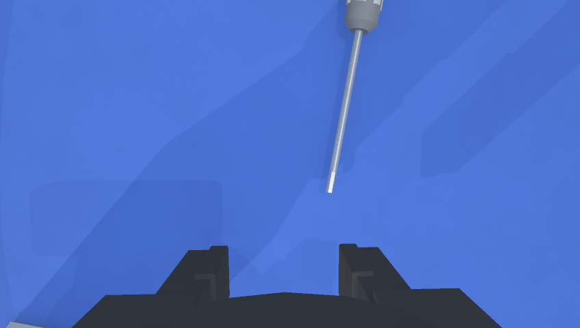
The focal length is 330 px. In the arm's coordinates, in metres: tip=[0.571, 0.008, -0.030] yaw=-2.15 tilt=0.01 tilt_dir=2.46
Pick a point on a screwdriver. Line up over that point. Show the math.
Screwdriver: pixel (359, 24)
Spot straight below the gripper: (283, 241)
Error right in the picture ≈ 0.033 m
Error up in the picture ≈ 0.099 m
Picture right, in the arm's axes = (cos(yaw), sin(yaw)) = (cos(-2.15), sin(-2.15)) = (-0.547, -0.837)
Picture up, in the arm's axes = (-sin(yaw), cos(yaw)) = (0.837, -0.547)
Move = error right × picture right + error up × picture up = 0.033 × (-0.547, -0.837) + 0.099 × (0.837, -0.547) = (0.065, -0.082) m
New position = tip + move = (0.571, 0.008) + (0.065, -0.082) = (0.636, -0.074) m
Length of the move = √(0.065² + (-0.082)²) = 0.105 m
Already lined up (within 0.02 m)? 0.105 ≥ 0.02, so no
